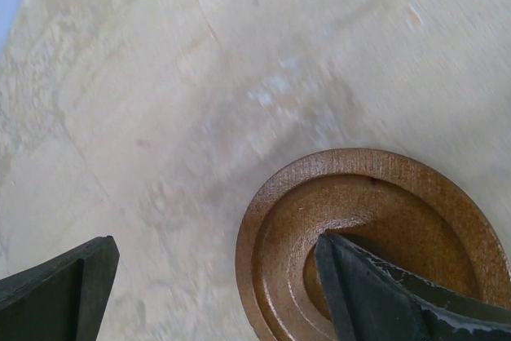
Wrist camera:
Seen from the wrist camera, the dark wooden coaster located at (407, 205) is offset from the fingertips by 7.1 cm to the right.
